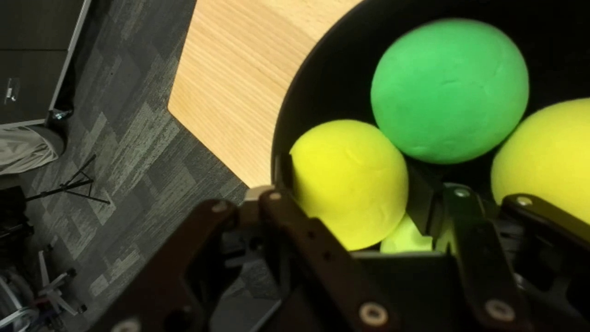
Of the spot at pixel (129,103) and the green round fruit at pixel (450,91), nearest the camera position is the green round fruit at pixel (450,91).
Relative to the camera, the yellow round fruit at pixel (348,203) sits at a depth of fifteen centimetres.
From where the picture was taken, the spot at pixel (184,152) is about one hundred sixty-three centimetres away.
